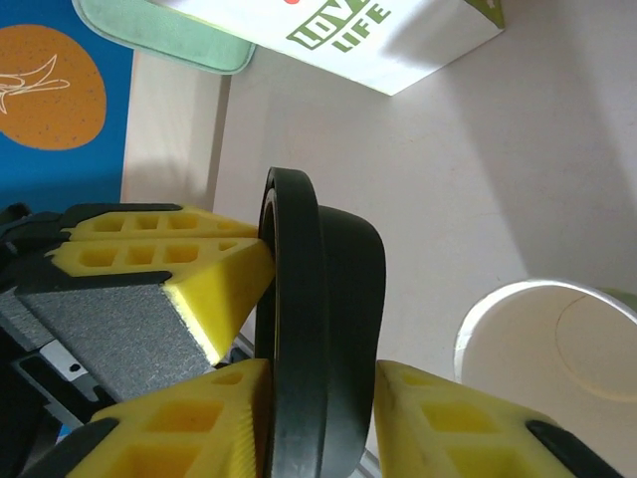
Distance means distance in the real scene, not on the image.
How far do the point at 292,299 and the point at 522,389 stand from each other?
19.8 centimetres

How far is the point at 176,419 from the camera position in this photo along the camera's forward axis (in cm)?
7.1

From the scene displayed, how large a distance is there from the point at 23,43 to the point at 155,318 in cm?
59.0

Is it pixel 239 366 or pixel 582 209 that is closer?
pixel 239 366

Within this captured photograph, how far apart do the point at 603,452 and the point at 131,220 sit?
29.4 cm

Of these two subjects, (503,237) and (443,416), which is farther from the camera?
(503,237)

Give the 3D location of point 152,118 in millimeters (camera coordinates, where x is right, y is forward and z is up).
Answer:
(-266, 632, 196)

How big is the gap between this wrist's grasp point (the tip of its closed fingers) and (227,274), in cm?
4.5

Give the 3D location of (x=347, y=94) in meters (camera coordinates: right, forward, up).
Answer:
(0.033, 0.413, 0.153)

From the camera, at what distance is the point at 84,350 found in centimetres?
10.9

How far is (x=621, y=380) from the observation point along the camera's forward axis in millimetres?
231

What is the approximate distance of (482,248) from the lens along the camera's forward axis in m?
0.299

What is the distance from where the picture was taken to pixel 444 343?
32.1 cm

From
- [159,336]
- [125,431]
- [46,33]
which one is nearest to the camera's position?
[125,431]

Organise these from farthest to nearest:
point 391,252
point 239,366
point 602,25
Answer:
point 391,252, point 602,25, point 239,366

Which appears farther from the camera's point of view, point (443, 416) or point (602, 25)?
point (602, 25)

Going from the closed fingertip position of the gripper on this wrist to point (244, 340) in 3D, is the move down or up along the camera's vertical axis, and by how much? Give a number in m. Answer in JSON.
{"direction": "down", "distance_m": 0.113}

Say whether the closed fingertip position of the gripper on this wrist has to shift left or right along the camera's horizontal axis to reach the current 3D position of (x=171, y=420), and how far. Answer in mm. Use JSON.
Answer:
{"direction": "left", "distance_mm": 28}

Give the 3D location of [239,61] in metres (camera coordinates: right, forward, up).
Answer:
(-0.110, 0.553, 0.253)

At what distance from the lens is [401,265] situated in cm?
35.7

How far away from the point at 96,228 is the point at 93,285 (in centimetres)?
3.7

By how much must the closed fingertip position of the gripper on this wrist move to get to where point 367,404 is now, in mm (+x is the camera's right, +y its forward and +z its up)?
(11, 1, -7)

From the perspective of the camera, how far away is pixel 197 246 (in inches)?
4.93

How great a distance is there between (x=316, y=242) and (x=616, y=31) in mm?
270

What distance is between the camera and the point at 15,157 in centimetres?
53.0

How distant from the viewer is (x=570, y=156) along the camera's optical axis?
25.3cm

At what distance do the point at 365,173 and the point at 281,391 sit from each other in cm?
33.9
